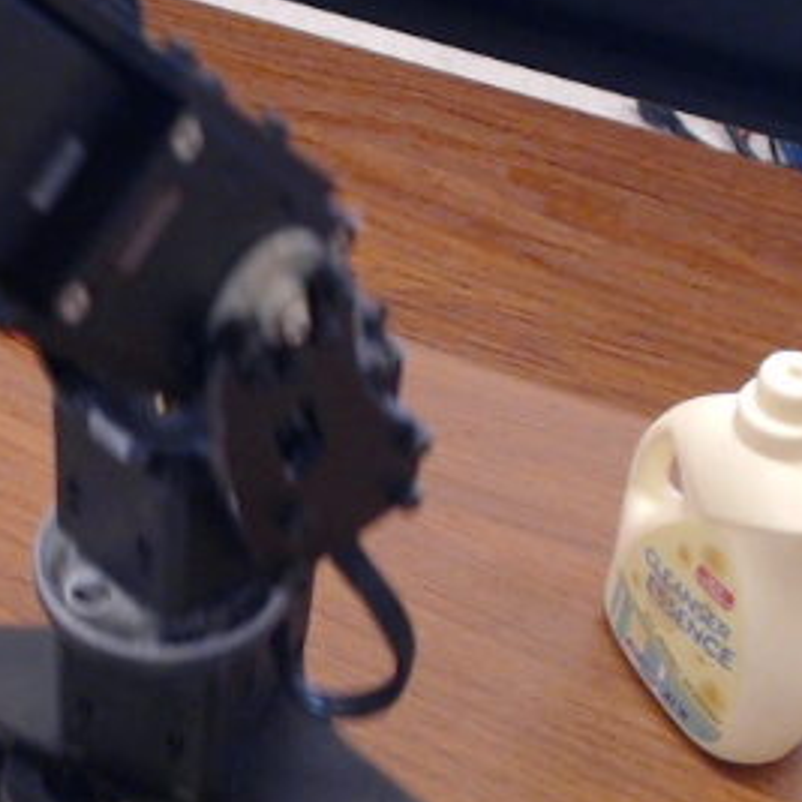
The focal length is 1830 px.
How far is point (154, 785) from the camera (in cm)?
30.3
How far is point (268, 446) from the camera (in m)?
0.240
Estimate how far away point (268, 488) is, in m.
0.246
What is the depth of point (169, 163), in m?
0.200
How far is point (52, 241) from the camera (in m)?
0.203
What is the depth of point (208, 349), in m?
0.222
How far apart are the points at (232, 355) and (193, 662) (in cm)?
6.2
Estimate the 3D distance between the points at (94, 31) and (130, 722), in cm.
13.3
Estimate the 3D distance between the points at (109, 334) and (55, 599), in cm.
7.2
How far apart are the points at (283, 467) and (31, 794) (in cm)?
10.2
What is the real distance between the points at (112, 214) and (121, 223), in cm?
0.2
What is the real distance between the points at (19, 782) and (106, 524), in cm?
7.5
